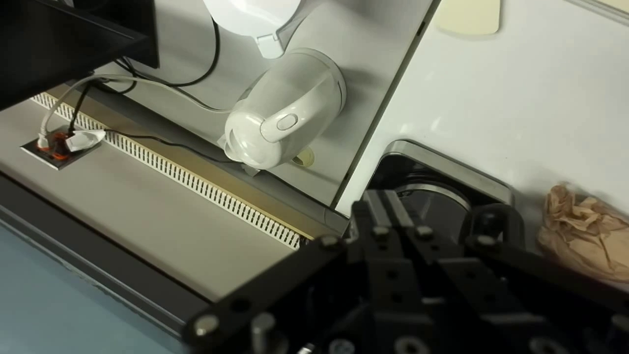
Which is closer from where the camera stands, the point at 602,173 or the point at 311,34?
the point at 602,173

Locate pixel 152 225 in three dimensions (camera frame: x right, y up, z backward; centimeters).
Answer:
(-35.5, -10.5, -79.2)

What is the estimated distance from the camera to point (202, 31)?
2.660 feet

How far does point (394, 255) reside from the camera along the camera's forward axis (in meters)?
0.11

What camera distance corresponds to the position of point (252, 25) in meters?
0.42

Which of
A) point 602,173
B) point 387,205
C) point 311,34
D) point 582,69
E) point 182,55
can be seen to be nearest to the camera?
point 387,205

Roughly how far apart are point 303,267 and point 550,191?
1.540 ft

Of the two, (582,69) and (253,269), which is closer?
(582,69)

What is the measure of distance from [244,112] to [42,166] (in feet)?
2.06

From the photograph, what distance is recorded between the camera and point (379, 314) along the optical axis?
0.08m

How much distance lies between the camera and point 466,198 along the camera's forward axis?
1.587 ft

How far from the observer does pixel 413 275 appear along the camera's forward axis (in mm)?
98

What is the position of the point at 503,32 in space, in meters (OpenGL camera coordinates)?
(0.219, 0.168, -0.416)

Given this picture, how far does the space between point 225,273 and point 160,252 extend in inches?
5.60

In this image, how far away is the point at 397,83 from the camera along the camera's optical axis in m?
0.52

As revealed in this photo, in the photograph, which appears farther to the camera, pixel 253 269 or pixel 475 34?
pixel 253 269

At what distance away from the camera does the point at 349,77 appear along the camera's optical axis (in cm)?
68.1

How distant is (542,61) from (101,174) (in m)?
0.91

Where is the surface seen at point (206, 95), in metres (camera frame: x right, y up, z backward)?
(-0.274, 0.209, -0.916)

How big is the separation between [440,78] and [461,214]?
0.18 metres

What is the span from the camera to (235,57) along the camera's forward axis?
812 mm

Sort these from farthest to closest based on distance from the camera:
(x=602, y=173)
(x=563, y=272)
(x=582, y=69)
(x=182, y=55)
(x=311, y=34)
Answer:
(x=182, y=55) → (x=311, y=34) → (x=602, y=173) → (x=582, y=69) → (x=563, y=272)

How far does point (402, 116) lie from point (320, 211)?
389mm
